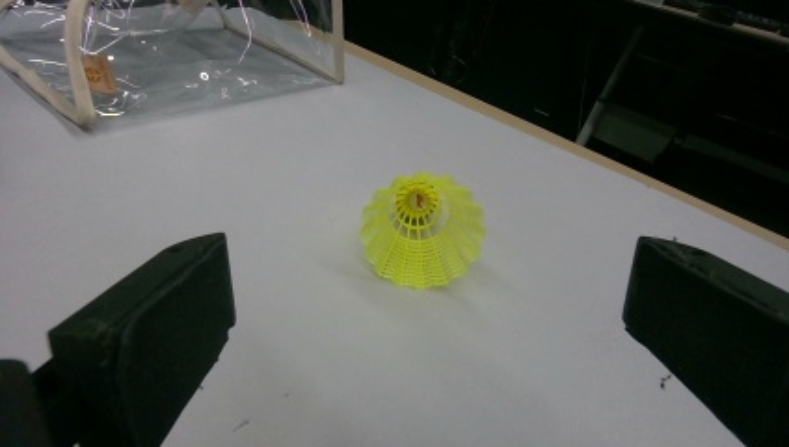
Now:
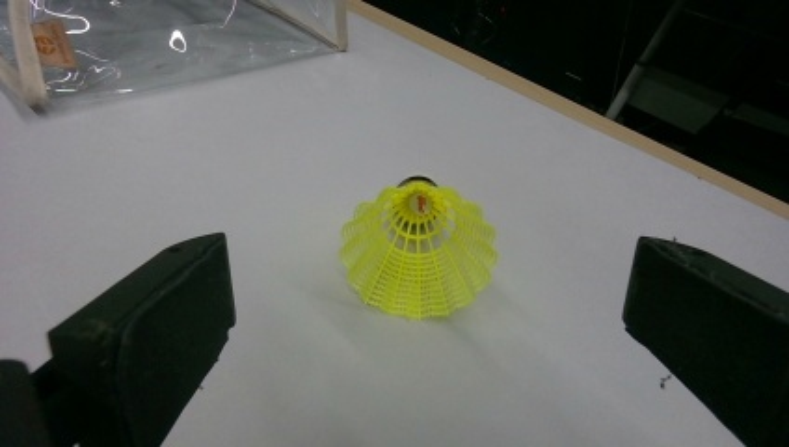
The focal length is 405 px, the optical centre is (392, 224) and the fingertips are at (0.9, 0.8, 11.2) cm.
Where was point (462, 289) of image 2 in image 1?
[458, 263]
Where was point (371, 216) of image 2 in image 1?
[382, 206]
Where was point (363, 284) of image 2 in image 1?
[377, 260]
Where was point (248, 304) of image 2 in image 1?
[277, 283]
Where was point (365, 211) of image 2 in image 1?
[379, 199]
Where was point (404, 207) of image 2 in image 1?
[406, 204]
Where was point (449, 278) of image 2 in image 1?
[446, 256]
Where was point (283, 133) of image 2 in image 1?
[296, 148]
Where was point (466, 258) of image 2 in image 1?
[459, 239]
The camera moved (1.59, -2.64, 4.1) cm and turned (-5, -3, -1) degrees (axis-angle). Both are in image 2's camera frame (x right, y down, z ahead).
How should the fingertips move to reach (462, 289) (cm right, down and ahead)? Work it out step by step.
In image 1: (458, 263)
Lens distortion: small
Corrected for the turn = (458, 263) rotated by (5, 3, 1) degrees = (479, 229)
Shift in y = 229 − 289 = -60 px
Pixels from centre = 229 − 224 = 5 px
Depth = (focal length × move down − pixels from centre × move ahead) / shift = (405 × (-2.64) − 5 × 4.1) / (-60) = (-1069.2 − 20.5) / (-60) = -1089.7 / (-60) = 18.2 cm
Right of the camera = (x − centre x) × depth / focal length = (462 − 392) × 18.2 / 405 = 3.1 cm
Down from the camera = (y − centre y) × depth / focal length = (289 − 224) × 18.2 / 405 = 2.9 cm
Offset = (right, down, depth) − fingertips = (3.1, 2.9, 18.2) − (0.9, 0.8, 11.2) = (2.2, 2.1, 7.0) cm
Between the fingers? no
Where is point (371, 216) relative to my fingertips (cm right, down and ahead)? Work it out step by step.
In image 1: (382, 206)
Lens distortion: small
Corrected for the turn = (382, 206) rotated by (5, 3, 1) degrees = (404, 170)
Shift in y = 170 − 216 = -46 px
Pixels from centre = 170 − 224 = -54 px
Depth = (focal length × move down − pixels from centre × move ahead) / shift = (405 × (-2.64) − (-54) × 4.1) / (-46) = (-1069.2 − (-221.4)) / (-46) = -847.8 / (-46) = 18.4 cm
Right of the camera = (x − centre x) × depth / focal length = (371 − 392) × 18.4 / 405 = -1.0 cm
Down from the camera = (y − centre y) × depth / focal length = (216 − 224) × 18.4 / 405 = -0.4 cm
Offset = (right, down, depth) − fingertips = (-1.0, -0.4, 18.4) − (0.9, 0.8, 11.2) = (-1.9, -1.2, 7.2) cm
Between the fingers? no
